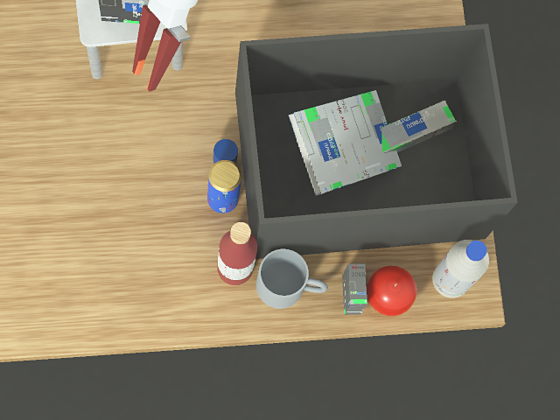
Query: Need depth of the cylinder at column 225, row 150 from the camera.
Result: Around 2.13 m.
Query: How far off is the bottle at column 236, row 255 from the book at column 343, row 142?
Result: Around 0.29 m.
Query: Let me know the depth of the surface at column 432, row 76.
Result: Around 2.21 m.
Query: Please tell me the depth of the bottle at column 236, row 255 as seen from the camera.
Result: Around 1.96 m.
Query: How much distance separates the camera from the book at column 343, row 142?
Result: Around 2.10 m.
